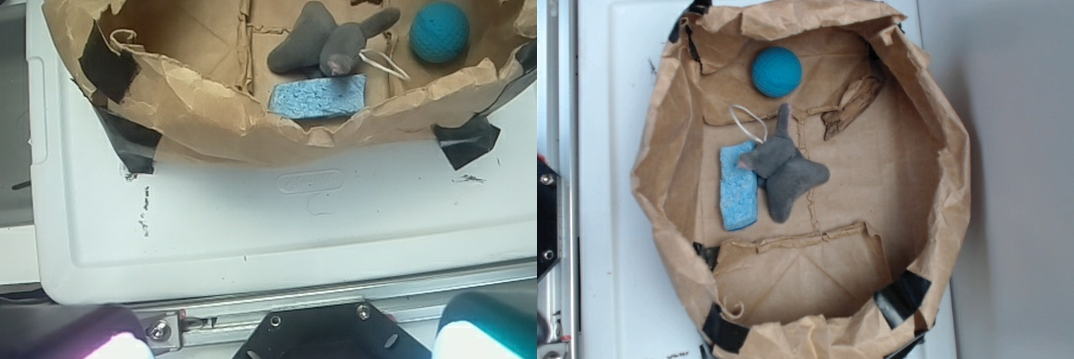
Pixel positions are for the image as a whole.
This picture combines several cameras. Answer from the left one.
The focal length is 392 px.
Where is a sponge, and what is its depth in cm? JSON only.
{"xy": [318, 95], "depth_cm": 26.9}
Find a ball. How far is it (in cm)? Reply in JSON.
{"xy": [441, 31], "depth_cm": 25.8}
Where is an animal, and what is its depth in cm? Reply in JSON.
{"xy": [328, 38], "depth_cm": 26.0}
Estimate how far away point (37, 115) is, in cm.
29.2
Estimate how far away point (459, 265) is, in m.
0.28
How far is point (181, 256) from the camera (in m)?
0.28
